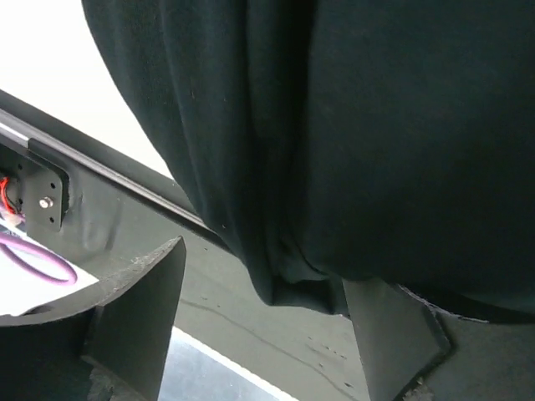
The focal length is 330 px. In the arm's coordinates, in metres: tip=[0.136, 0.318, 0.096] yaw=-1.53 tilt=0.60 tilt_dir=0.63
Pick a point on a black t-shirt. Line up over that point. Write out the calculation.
Black t-shirt: pixel (376, 125)
Going straight down, the gripper lands at: (307, 189)
Error right in the image ~ 0.045 m
Error up in the image ~ 0.061 m
Image right, in the arm's axes = (cos(yaw), sin(yaw)) = (cos(-1.53), sin(-1.53)) = (0.041, -0.999)
Image up, in the arm's axes = (-sin(yaw), cos(yaw)) = (0.999, 0.041)
Move = error right * image right + error up * image up = 0.045 * (0.041, -0.999) + 0.061 * (0.999, 0.041) = (0.063, -0.042) m
Target = tip + move = (0.136, 0.318) + (0.063, -0.042) = (0.199, 0.276) m
Length of the move = sqrt(0.063**2 + (-0.042)**2) = 0.076 m
Lined up already (within 0.02 m)? 0.076 >= 0.02, so no
